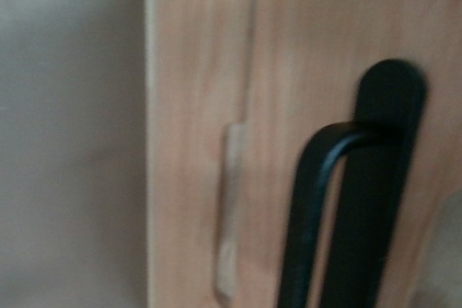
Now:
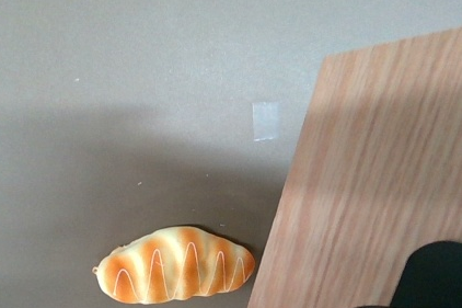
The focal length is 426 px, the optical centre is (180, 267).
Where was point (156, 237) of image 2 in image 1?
out of view
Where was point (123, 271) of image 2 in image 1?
out of view
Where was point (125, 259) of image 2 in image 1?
out of view
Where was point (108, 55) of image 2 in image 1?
out of view
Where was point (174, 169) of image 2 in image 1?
out of view
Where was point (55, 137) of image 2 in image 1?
out of view
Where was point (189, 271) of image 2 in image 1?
out of view
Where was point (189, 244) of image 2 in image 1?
out of view
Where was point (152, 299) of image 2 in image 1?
out of view
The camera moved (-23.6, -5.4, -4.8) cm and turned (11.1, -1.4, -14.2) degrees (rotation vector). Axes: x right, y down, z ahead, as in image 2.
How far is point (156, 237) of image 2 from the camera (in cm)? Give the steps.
Match in image 1: out of view, so can't triangulate
Estimated depth: about 34.0 cm
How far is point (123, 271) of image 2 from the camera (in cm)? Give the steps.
Match in image 1: out of view, so can't triangulate
Estimated depth: about 33.0 cm
